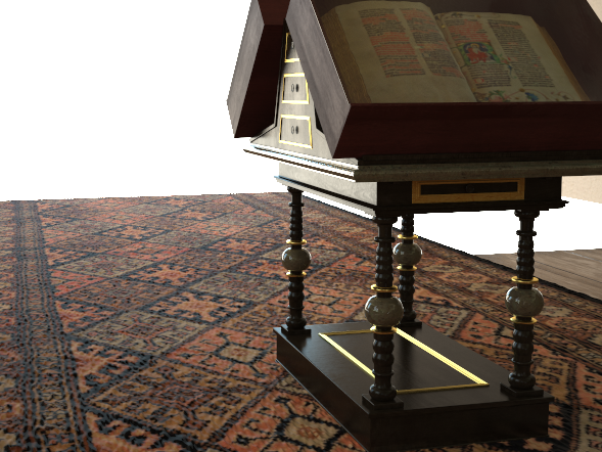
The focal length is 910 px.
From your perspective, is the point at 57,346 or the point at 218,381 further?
the point at 57,346

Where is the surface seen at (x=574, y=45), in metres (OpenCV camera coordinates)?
(1.09, -0.72, 3.70)

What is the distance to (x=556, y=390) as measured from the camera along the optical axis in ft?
15.0

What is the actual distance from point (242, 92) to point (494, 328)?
2248 mm

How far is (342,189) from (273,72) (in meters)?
0.87

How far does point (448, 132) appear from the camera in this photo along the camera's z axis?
3402 mm

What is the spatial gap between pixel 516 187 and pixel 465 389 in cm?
91

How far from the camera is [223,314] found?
5.93 m

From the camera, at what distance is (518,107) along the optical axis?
3383 millimetres

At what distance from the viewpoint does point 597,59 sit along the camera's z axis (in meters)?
3.67

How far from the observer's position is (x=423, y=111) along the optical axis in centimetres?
328

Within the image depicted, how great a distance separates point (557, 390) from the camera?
4562 mm

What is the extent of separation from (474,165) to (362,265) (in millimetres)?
4164

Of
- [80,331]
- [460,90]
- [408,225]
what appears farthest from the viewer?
[80,331]

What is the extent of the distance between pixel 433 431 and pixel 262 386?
3.41 ft

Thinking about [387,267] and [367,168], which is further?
[387,267]

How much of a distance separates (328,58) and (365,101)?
0.26m

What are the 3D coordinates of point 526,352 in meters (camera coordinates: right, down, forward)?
(0.94, 0.52, 3.91)

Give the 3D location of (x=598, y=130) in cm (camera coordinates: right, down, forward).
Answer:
(115, -37, 360)

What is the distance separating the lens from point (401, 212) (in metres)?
3.58

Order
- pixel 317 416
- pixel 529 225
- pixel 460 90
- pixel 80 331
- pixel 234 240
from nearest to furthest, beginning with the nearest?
pixel 460 90, pixel 529 225, pixel 317 416, pixel 80 331, pixel 234 240

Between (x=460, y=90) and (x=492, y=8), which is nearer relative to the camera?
(x=460, y=90)

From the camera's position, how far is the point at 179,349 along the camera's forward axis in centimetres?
512
